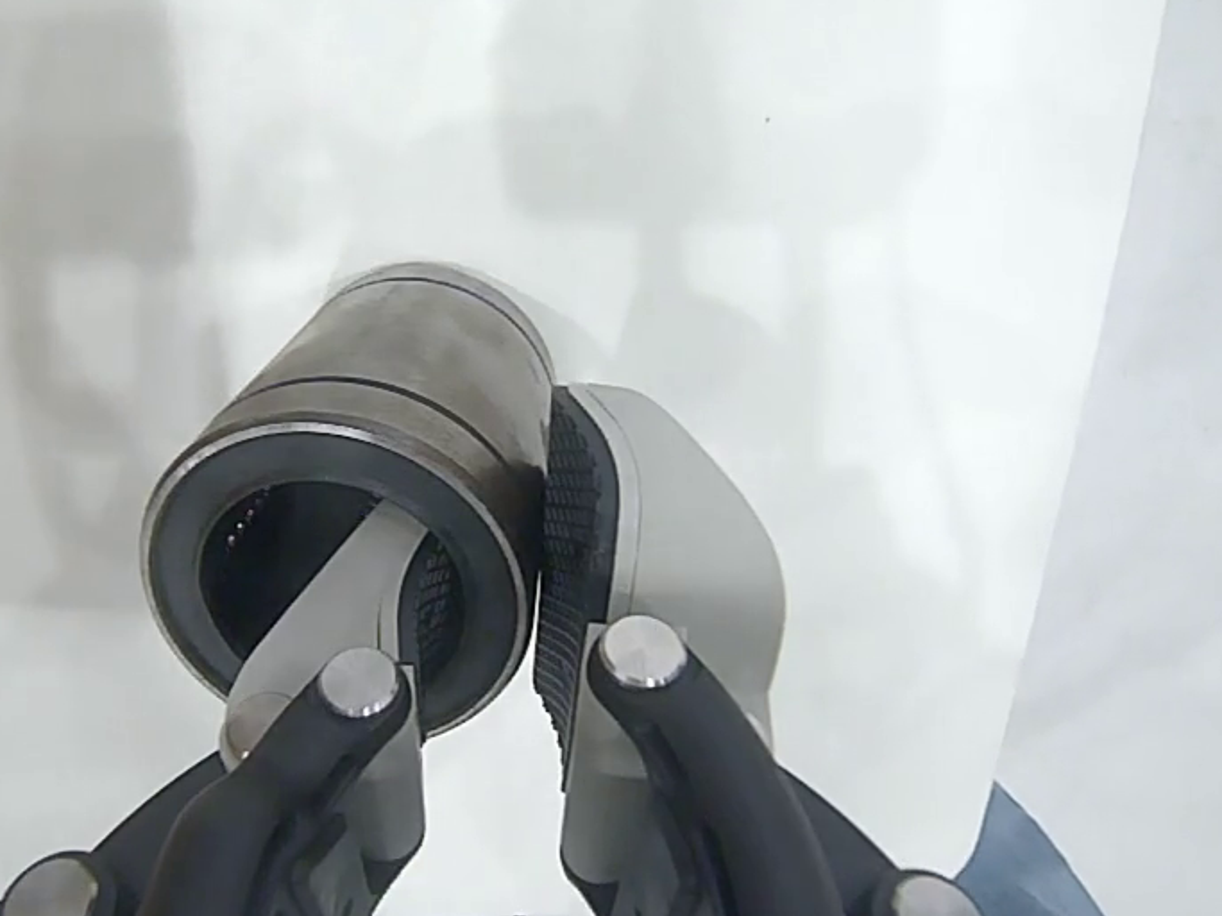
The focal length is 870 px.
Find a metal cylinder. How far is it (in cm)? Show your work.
Pixel: (414, 390)
Endpoints: (183, 453), (538, 518)
Size in the image = sqrt((538 - 183)**2 + (518 - 453)**2) = 361 px
Actual size ~ 4.5 cm
Depth = focal length * actual size / size in the image = 870 * 4.5 / 361 = 10.8 cm
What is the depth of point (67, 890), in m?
0.073
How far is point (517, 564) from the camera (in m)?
0.109
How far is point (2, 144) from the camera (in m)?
0.168
